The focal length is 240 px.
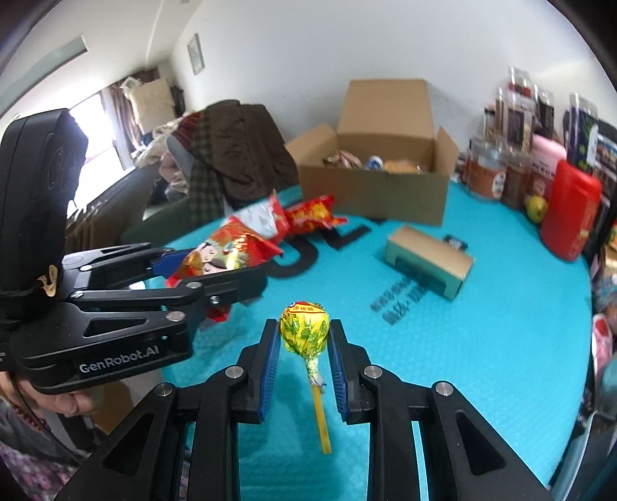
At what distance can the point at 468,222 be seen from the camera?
1.046 ft

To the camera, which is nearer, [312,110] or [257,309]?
[257,309]

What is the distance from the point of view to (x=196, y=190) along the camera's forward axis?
768mm

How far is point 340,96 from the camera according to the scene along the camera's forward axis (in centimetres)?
70.7

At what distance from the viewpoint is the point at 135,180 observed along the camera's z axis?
82.3 cm

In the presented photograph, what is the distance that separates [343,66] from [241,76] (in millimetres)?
807

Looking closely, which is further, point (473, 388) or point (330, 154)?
point (330, 154)

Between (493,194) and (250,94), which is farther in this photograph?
(250,94)

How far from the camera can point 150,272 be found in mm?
135

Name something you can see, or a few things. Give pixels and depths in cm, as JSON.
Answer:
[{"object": "yellow-wrapped lollipop", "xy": [305, 328], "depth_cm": 10.4}]

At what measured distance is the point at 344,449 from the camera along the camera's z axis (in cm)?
13.8

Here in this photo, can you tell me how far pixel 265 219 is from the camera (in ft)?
1.06

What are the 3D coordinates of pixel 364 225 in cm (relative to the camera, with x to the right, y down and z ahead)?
(9.1, -5.7, 34.7)

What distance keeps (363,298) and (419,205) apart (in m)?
0.17

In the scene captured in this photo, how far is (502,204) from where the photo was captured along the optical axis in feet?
1.14

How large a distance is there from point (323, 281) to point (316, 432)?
6.54 inches

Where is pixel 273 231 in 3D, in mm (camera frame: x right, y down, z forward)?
(-40, -41, 308)

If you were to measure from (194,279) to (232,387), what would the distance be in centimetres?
5.7
